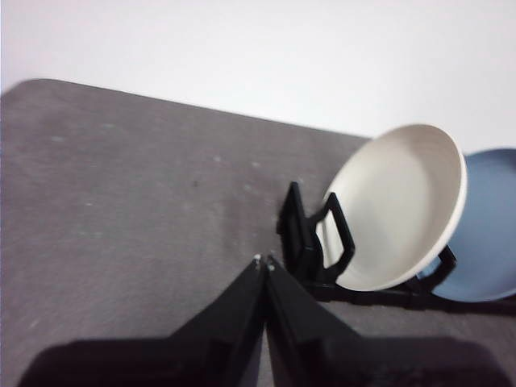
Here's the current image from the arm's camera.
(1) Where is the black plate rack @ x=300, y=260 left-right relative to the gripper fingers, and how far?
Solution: right by 1.5 in
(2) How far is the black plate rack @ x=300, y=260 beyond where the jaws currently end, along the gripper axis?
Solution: 8.4 in
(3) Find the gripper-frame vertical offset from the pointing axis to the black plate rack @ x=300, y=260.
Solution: down by 4.9 in
